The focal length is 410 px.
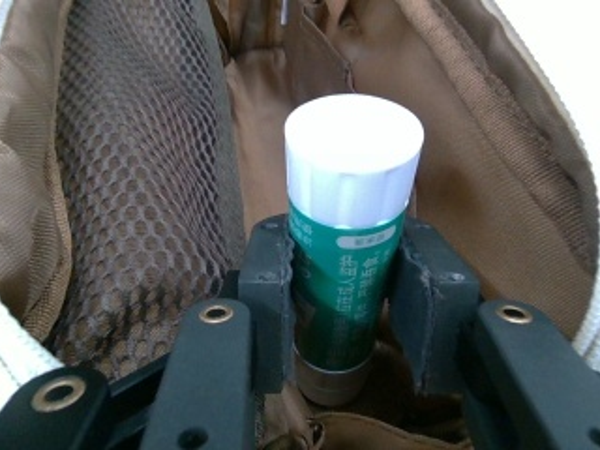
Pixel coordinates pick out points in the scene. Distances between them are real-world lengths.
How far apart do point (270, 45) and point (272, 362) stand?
18.6cm

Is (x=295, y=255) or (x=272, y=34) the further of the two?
(x=272, y=34)

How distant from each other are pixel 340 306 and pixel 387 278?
0.48 inches

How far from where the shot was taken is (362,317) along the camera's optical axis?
9.3 cm

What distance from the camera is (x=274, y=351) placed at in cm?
7.8

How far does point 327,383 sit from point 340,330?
0.022m

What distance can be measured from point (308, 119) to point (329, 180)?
15 mm

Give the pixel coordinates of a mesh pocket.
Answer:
(135,188)

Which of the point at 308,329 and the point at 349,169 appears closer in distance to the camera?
the point at 349,169

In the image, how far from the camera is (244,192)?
189mm

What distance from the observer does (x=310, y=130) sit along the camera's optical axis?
0.253 ft

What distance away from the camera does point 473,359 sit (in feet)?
0.236

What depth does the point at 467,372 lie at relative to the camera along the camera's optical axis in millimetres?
73

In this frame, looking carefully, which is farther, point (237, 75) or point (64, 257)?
point (237, 75)

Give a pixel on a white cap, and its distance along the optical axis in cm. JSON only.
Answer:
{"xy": [353, 162], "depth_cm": 7.1}

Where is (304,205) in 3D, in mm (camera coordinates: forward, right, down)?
(79, 1, -4)

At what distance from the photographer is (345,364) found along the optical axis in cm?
10.1

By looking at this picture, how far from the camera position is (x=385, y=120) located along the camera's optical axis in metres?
0.079

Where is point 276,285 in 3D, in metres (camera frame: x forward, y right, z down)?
(0.075, -0.004, 0.011)
